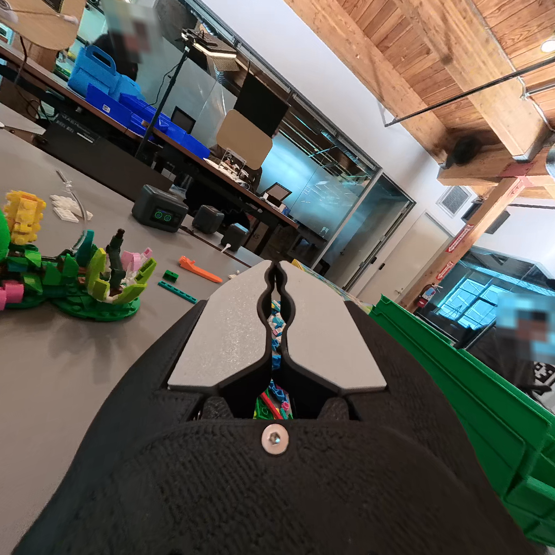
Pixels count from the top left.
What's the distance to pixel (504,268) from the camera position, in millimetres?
around 4505 millimetres
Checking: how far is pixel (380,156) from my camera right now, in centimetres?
around 386.5 centimetres
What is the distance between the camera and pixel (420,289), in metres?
around 3.368 metres
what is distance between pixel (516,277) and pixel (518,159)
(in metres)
around 2.466 metres
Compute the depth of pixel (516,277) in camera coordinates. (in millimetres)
around 4335 millimetres
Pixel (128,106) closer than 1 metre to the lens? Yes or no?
no
